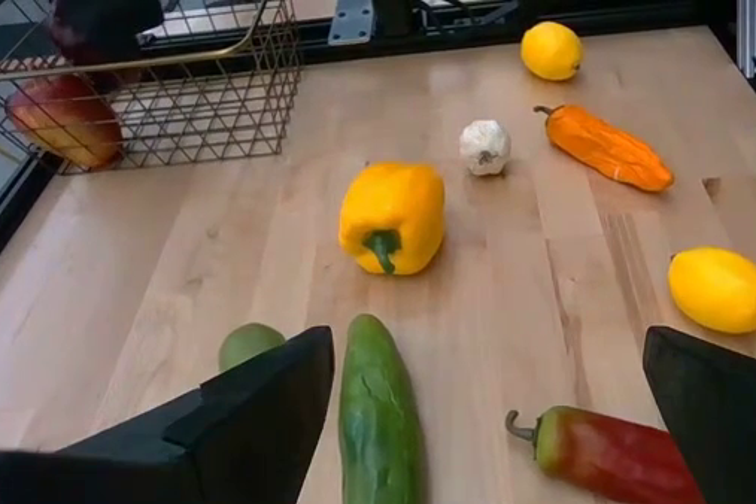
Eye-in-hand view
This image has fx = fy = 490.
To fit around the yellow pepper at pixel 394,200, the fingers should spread 76 mm.
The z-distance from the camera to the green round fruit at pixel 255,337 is 309 mm.
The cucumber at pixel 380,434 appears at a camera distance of 265 mm.
